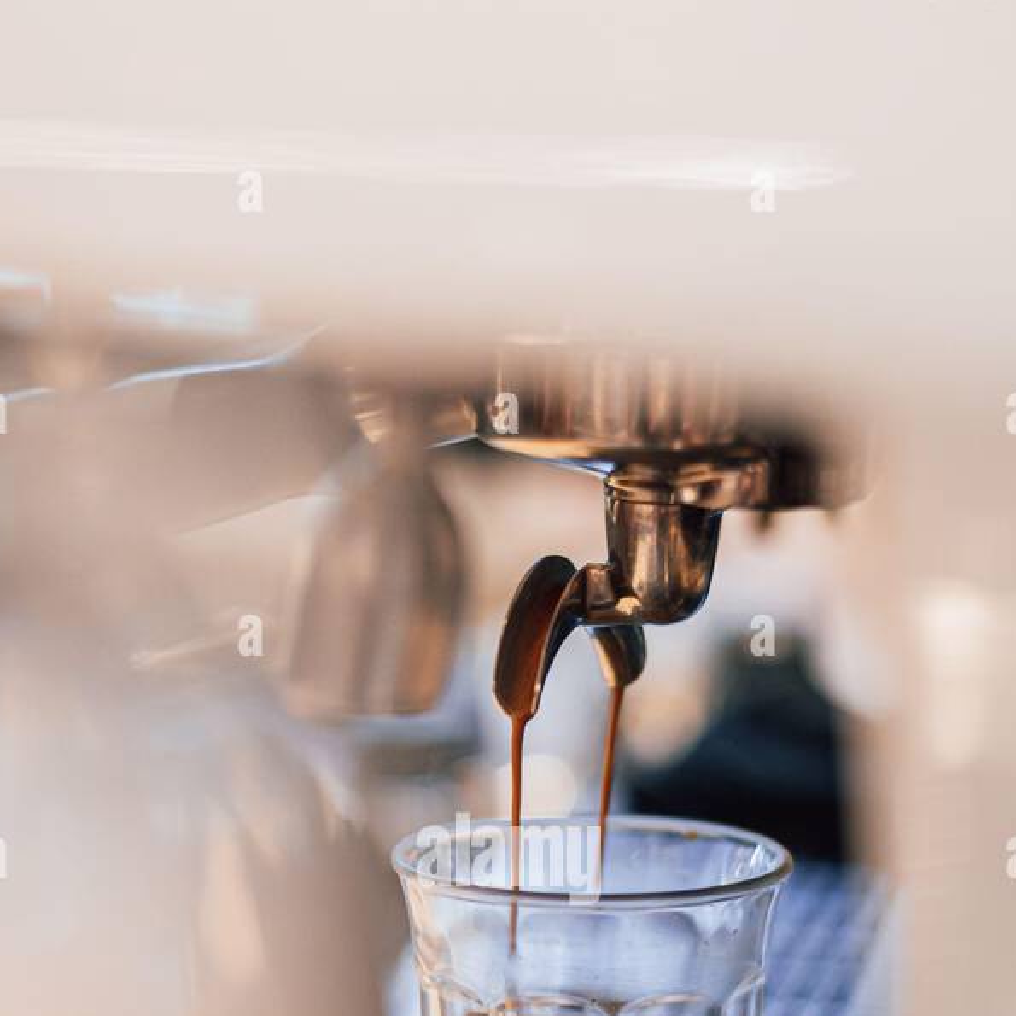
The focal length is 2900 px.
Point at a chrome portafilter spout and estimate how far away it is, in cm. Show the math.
Pixel: (649, 490)
Endpoints: (502, 706), (716, 373)
Size in the image = √((716 − 502)² + (706 − 373)²) = 396 px
Actual size ≈ 5.8 cm
Depth = focal length × actual size ÷ size in the image = 2900 × 5.8 ÷ 396 = 42.5 cm
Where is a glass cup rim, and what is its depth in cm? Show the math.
Pixel: (608, 897)
Endpoints: (395, 864), (789, 864)
Size in the image = 789 − 395 = 394 px
Actual size ≈ 6.7 cm
Depth = focal length × actual size ÷ size in the image = 2900 × 6.7 ÷ 394 = 49.3 cm
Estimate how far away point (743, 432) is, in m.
0.420
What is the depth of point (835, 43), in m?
0.476
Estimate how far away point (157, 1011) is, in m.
0.503
